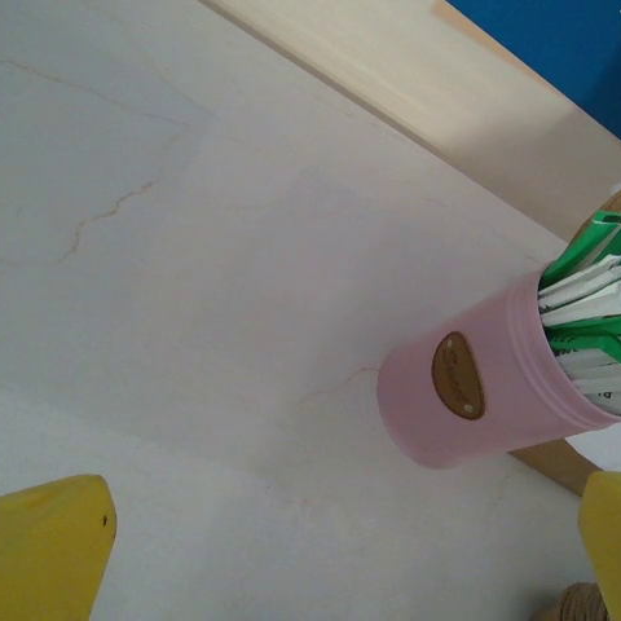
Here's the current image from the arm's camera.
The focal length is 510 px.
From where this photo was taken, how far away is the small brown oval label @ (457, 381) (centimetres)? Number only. 32.5
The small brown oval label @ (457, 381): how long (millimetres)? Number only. 53
